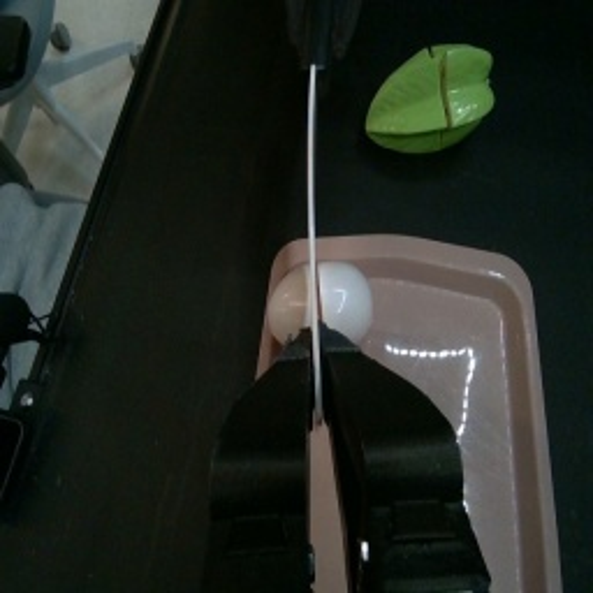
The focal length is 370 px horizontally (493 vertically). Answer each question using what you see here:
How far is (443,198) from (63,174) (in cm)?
164.5

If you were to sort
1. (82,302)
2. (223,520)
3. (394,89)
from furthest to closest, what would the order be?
(82,302), (394,89), (223,520)

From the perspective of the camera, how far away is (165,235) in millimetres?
265

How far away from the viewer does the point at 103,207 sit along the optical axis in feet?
0.922

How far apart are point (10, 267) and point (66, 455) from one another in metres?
0.312

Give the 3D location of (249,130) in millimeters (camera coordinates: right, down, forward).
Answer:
(-39, -97, 286)

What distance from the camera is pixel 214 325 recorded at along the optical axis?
0.236 m

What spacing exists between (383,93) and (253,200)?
0.104 metres

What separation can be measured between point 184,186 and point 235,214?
4.8 cm

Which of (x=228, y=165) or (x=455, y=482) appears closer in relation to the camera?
(x=455, y=482)

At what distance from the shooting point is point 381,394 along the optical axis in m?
0.090

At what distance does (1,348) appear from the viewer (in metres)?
0.227

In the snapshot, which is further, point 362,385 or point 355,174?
point 355,174

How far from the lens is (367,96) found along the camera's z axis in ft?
0.856

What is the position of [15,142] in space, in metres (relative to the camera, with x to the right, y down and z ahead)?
(-1.105, -0.447, 1.406)

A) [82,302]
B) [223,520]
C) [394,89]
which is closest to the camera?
[223,520]

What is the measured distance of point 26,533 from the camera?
0.683 ft

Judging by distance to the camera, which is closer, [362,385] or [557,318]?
[362,385]

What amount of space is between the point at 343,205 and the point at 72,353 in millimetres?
195

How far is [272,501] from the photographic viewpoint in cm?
7.1

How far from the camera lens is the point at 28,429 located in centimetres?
22.8

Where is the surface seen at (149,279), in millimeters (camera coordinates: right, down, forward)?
(-104, -8, 254)

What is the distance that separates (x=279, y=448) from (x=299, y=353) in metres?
0.041
